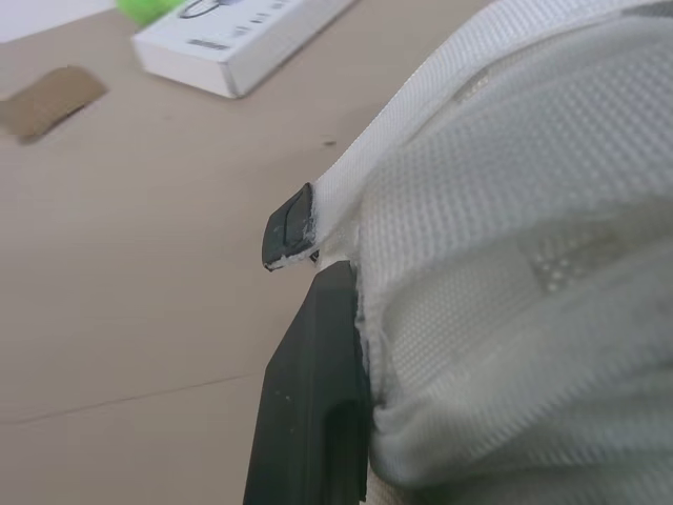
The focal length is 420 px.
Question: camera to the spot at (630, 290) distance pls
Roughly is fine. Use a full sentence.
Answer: In this image, the depth of the spot at (630, 290) is roughly 0.06 metres.

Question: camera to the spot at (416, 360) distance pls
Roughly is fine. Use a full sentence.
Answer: In this image, the depth of the spot at (416, 360) is roughly 0.06 metres.

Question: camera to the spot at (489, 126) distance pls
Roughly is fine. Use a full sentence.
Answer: In this image, the depth of the spot at (489, 126) is roughly 0.06 metres.

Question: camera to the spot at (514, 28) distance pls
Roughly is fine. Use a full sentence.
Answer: In this image, the depth of the spot at (514, 28) is roughly 0.07 metres.

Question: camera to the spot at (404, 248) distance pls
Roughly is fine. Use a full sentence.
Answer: In this image, the depth of the spot at (404, 248) is roughly 0.06 metres.

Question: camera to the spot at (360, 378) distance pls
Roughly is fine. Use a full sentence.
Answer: In this image, the depth of the spot at (360, 378) is roughly 0.06 metres.

